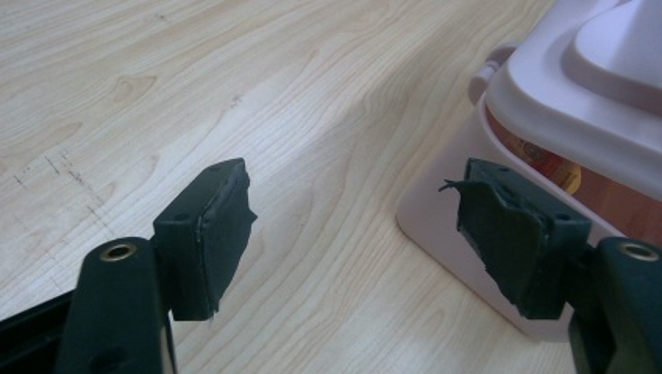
the depth at the spot at pixel (567, 144)?
Answer:
13.5 centimetres
the depth at the spot at pixel (603, 74)?
Answer:
13.8 centimetres
the depth at the spot at pixel (50, 102)?
Answer:
25.2 centimetres
the depth at the spot at pixel (110, 262)?
Answer:
6.6 centimetres
the depth at the spot at pixel (35, 334)?
Answer:
6.0 centimetres
the depth at the spot at pixel (526, 218)?
Answer:
7.5 centimetres
